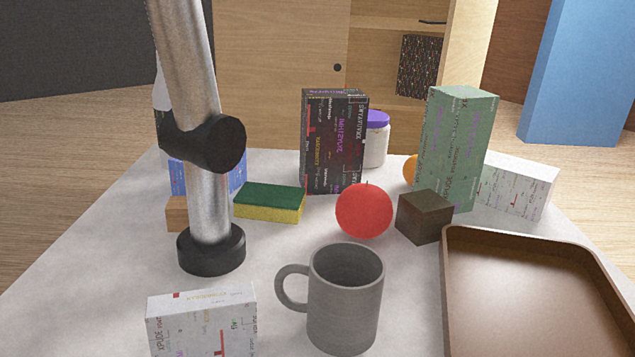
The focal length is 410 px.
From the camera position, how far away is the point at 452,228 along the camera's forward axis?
59.4 centimetres

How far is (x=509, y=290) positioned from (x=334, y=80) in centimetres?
105.8

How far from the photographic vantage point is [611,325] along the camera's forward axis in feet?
1.53

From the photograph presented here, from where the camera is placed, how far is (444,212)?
584mm

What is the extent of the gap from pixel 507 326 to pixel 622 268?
1515 millimetres

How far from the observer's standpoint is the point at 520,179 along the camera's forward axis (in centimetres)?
66.1

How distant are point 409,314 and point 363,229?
133mm

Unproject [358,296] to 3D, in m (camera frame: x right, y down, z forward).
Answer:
(0.038, 0.108, 0.380)

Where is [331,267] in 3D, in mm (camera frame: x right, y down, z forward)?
(15, 97, 451)

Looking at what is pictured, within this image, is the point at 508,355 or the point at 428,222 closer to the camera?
the point at 508,355

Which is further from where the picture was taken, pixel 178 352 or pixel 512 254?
pixel 512 254

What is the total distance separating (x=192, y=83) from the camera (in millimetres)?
411

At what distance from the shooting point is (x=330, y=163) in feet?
2.27

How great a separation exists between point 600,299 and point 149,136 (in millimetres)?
2574

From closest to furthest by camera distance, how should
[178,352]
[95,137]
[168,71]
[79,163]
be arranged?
[178,352], [168,71], [79,163], [95,137]

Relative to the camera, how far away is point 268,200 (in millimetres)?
625

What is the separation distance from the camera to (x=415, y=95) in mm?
1570
